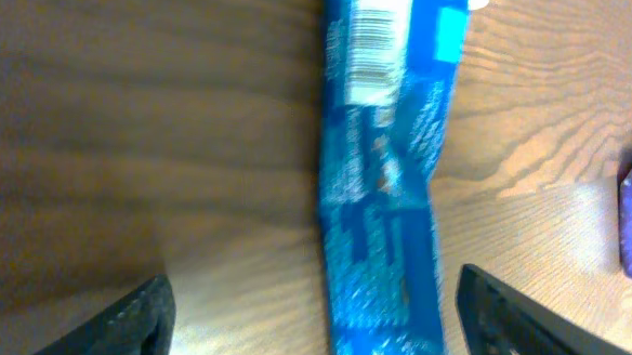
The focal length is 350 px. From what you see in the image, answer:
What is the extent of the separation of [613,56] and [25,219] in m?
0.50

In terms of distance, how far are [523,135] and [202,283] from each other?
238 millimetres

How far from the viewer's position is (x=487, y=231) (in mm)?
226

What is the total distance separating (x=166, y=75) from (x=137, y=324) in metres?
0.07

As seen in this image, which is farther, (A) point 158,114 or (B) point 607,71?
(B) point 607,71

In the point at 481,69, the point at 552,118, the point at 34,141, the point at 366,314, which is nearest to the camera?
the point at 34,141

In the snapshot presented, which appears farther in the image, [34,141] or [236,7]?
[236,7]

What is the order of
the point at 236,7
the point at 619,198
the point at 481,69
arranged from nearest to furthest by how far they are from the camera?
1. the point at 236,7
2. the point at 481,69
3. the point at 619,198

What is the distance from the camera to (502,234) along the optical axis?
239 mm

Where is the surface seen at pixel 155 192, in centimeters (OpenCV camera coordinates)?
(-4.7, 0.4, 10.1)

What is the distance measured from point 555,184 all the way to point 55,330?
33.7 centimetres

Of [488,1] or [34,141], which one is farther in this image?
[488,1]

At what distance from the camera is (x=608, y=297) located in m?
0.41

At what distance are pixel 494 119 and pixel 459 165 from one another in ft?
0.16

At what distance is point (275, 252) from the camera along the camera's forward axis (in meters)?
0.13

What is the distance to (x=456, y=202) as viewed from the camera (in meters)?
0.20

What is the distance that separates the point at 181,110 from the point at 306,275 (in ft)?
0.25

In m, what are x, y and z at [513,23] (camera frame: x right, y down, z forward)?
(0.131, -0.102, 0.233)

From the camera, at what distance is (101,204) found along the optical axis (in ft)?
0.30

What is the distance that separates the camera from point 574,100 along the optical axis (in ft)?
1.02

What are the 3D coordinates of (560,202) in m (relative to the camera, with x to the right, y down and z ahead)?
(0.207, 0.022, 0.301)

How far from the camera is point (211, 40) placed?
10.9 centimetres

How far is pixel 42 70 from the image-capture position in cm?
8.3
